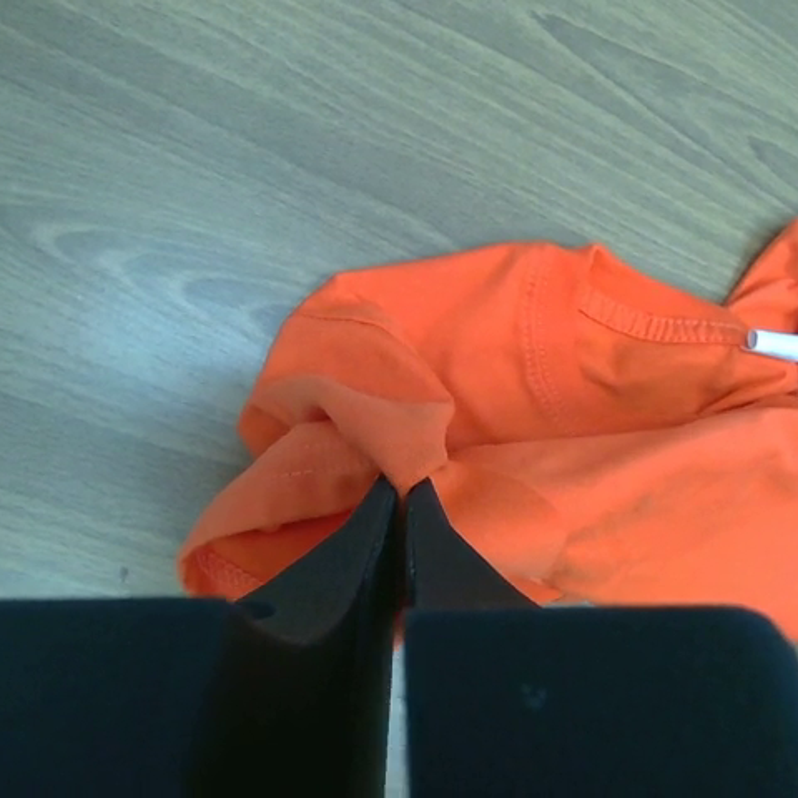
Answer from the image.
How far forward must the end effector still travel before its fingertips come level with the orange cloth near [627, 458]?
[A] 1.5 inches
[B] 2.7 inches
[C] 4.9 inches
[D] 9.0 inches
[B]
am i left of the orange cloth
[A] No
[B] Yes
[B]
